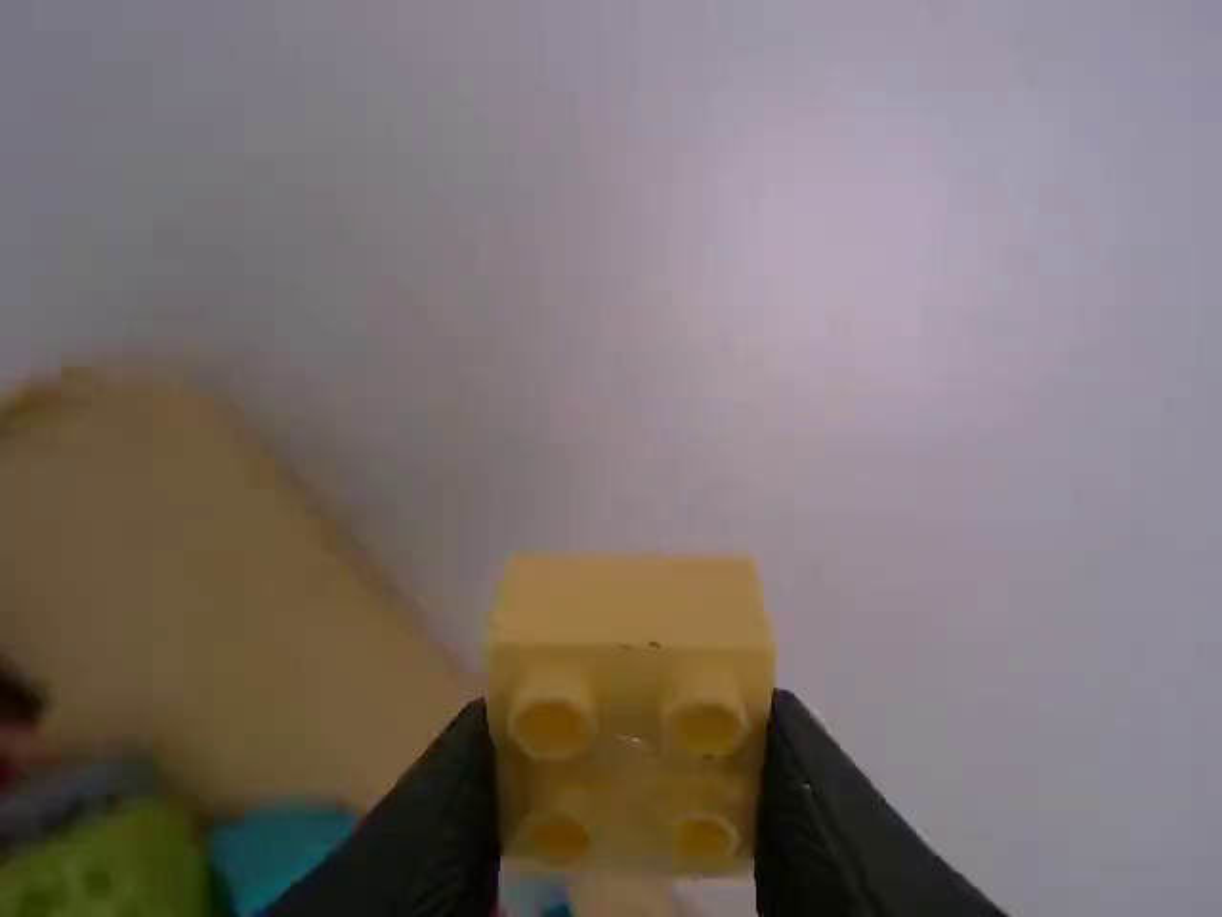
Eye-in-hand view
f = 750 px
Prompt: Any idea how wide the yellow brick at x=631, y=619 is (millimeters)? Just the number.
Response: 31

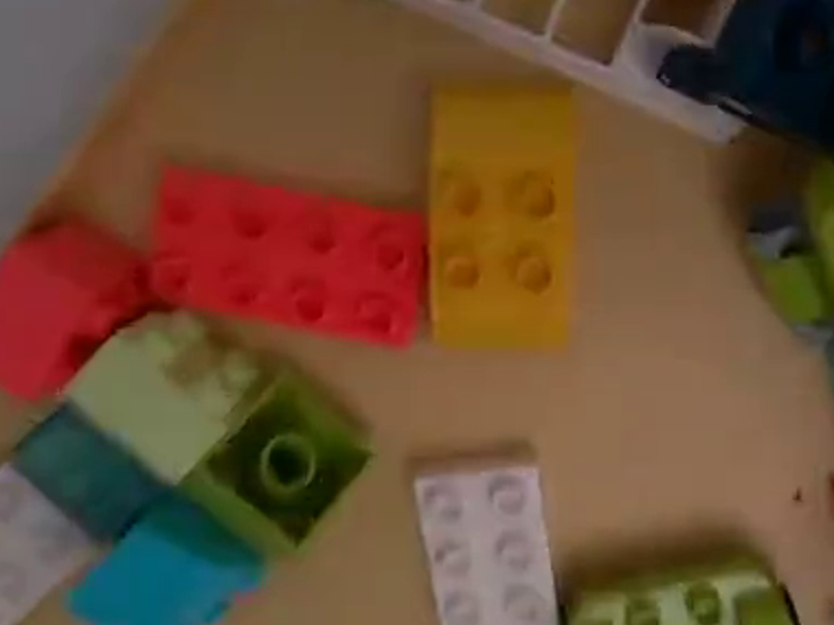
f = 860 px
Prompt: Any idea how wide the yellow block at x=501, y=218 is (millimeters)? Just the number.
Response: 33

